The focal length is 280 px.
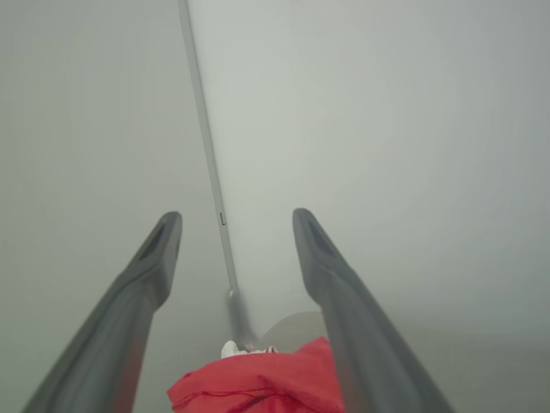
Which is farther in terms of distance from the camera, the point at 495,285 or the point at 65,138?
the point at 495,285

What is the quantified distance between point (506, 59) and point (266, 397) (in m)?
0.57

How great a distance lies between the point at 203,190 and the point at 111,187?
0.24 m

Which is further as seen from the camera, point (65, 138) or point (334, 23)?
point (334, 23)

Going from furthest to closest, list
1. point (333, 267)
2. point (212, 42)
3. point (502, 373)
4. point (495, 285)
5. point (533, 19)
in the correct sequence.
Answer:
point (212, 42) > point (495, 285) > point (533, 19) > point (502, 373) > point (333, 267)

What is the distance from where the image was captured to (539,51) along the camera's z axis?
413 millimetres

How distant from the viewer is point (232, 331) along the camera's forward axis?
0.81 m

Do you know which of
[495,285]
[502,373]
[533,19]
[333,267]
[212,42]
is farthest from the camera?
[212,42]

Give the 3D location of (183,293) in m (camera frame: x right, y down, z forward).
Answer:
(-0.222, 0.211, 0.668)

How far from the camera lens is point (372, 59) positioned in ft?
1.69

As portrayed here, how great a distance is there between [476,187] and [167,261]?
0.56m

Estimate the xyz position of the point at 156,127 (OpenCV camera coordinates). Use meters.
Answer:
(-0.265, -0.176, 0.597)

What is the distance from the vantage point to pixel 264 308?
2.661ft

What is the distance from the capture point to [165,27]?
610mm

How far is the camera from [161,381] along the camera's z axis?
2.020ft

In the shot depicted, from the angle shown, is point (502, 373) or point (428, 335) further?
point (428, 335)

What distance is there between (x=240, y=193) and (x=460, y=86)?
0.51 meters

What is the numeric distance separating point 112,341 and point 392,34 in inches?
23.49

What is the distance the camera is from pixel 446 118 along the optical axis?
49.1cm

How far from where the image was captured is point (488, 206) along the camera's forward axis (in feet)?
1.63

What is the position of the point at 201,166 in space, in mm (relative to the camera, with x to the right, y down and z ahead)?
(-190, -105, 711)

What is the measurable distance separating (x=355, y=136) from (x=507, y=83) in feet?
0.80

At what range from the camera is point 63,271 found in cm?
45.4
